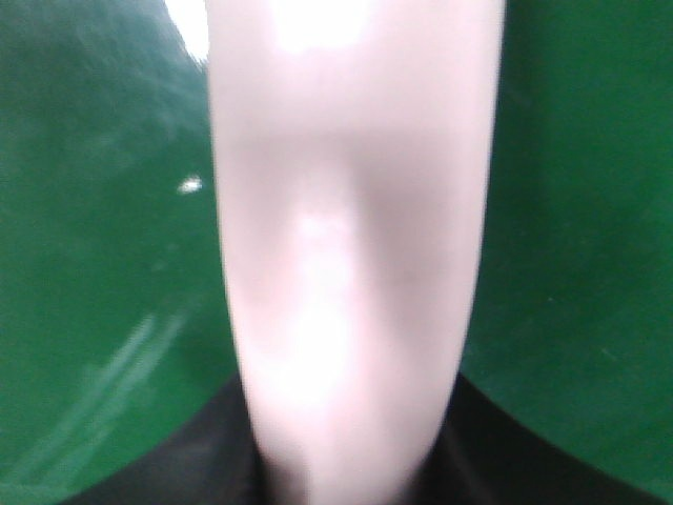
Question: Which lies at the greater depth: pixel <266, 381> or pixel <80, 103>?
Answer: Pixel <80, 103>.

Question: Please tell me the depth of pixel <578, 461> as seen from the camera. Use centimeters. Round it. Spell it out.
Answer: Seven centimetres.

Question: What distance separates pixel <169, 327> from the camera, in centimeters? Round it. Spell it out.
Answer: Seventeen centimetres.

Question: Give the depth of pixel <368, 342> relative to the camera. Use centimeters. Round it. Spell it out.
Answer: Eight centimetres.

